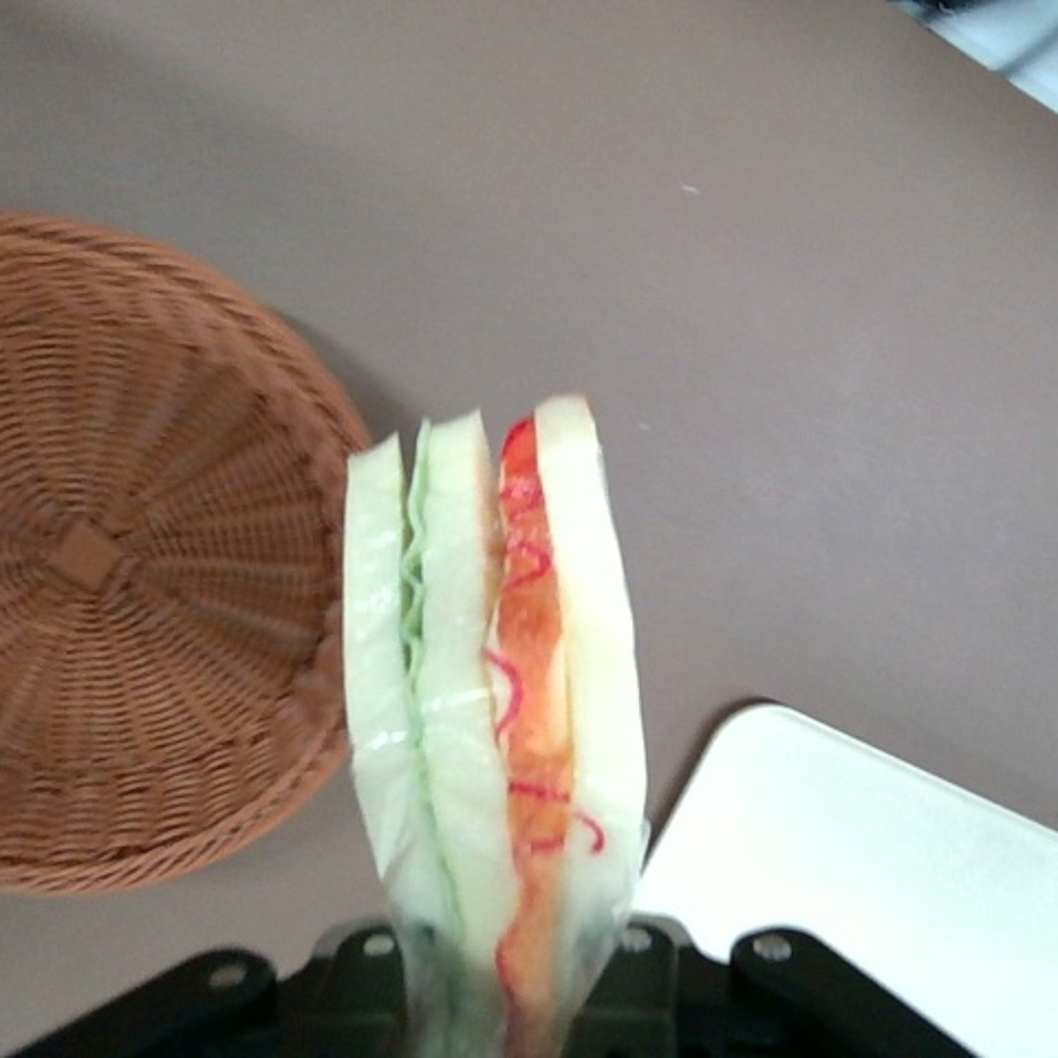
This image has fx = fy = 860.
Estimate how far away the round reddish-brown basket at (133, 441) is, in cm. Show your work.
True size ≈ 28.0 cm
Edge pixels: (142, 241), (142, 882)
Size in the image = 882 - 241 = 641 px
Distance from the camera = focal length * true size / size in the image = 860 * 28.0 / 641 = 37.6 cm
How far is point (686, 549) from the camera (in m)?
0.453
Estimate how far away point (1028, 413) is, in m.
0.467
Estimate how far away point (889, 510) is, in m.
0.465
